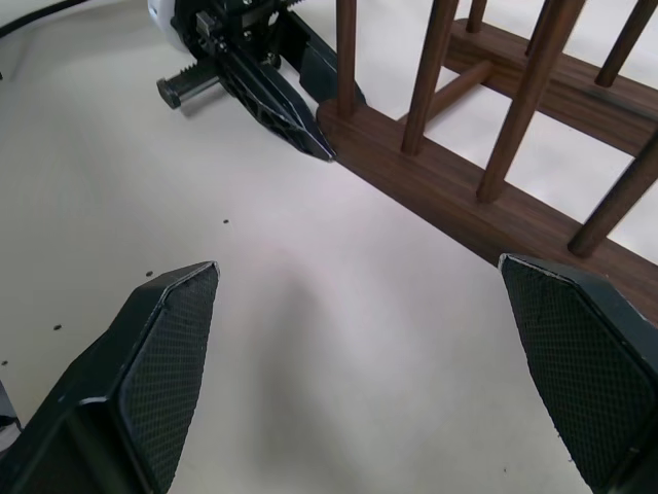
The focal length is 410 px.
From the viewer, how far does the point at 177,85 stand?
207 mm

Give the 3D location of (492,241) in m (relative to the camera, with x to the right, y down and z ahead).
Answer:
(0.068, -0.002, 0.161)

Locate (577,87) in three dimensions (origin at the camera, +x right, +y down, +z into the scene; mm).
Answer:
(133, -83, 210)

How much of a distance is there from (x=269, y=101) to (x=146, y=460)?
0.173 meters

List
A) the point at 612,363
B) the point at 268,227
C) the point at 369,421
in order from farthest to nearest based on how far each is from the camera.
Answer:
the point at 268,227 > the point at 369,421 > the point at 612,363

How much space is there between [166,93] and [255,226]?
89 millimetres

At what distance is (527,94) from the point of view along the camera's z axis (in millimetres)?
130

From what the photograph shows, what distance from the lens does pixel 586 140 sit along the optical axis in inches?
8.22

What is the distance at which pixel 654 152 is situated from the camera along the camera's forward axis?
0.114 m

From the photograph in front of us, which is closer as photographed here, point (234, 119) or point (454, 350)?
point (454, 350)

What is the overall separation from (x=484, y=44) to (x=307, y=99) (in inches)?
4.33

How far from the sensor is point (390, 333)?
147 mm

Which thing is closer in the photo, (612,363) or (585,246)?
(612,363)

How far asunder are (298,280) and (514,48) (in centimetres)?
19.3

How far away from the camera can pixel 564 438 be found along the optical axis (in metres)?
0.075

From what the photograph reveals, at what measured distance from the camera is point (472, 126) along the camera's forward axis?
21.9 centimetres

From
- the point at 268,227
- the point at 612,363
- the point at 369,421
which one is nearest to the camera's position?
the point at 612,363

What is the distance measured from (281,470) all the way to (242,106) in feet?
0.605

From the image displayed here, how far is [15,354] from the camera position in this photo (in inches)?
5.88

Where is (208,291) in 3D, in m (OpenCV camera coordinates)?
(-0.027, 0.011, 0.096)

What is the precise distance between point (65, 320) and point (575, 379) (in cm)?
16.9

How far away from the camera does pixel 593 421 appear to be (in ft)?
0.220

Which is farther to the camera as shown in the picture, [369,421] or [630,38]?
[630,38]
